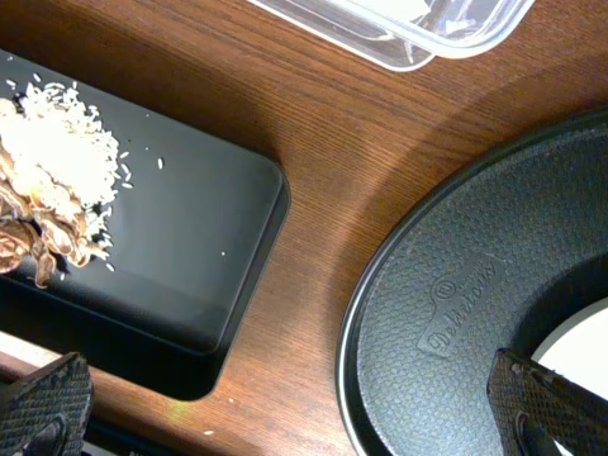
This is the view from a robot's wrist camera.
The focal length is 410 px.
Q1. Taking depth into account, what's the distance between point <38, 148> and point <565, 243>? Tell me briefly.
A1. The straight-line distance between point <38, 148> and point <565, 243> is 13.8in.

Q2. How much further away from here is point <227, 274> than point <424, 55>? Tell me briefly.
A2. Compared with point <424, 55>, point <227, 274> is farther from the lens by 2.4in.

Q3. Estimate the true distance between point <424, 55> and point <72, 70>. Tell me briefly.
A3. The actual distance between point <424, 55> and point <72, 70> is close to 8.5in.

